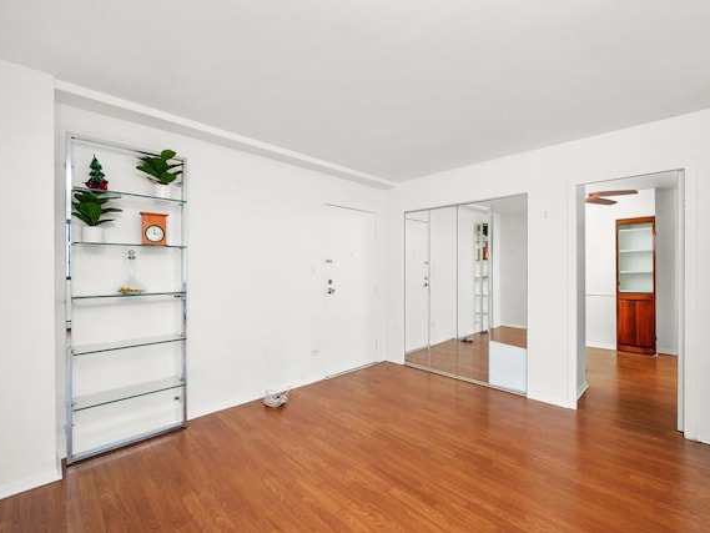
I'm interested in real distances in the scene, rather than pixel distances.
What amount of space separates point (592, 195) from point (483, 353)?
2.68 metres

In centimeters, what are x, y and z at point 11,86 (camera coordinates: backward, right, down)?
(-219, -219, -115)

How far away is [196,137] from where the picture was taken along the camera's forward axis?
3222 millimetres

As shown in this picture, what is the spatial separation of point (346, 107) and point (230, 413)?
3.00 meters

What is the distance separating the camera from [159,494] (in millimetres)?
2141

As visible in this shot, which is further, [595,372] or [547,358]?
[595,372]

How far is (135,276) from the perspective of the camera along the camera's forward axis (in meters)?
2.87

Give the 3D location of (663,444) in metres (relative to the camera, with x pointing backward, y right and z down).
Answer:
(-2.65, 2.46, 1.42)

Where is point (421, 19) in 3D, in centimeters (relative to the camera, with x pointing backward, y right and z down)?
(-174, 34, -128)

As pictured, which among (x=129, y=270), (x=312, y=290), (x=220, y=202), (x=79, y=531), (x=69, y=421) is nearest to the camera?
(x=79, y=531)

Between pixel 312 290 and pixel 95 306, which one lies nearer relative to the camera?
pixel 95 306

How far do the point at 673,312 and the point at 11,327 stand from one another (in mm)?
7737

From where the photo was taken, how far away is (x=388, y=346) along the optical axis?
5.24m

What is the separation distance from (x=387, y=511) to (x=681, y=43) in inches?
125

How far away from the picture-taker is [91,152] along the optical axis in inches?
106

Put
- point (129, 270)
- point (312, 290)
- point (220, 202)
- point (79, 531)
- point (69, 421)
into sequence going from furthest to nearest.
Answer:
point (312, 290) > point (220, 202) > point (129, 270) > point (69, 421) > point (79, 531)

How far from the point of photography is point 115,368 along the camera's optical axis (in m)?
2.79

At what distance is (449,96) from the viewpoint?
252 centimetres

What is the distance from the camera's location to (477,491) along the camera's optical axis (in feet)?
7.00

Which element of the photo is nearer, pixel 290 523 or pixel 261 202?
pixel 290 523

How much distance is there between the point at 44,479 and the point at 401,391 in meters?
3.06

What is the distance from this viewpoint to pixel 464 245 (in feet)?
14.6

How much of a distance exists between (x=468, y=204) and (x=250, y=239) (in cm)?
268
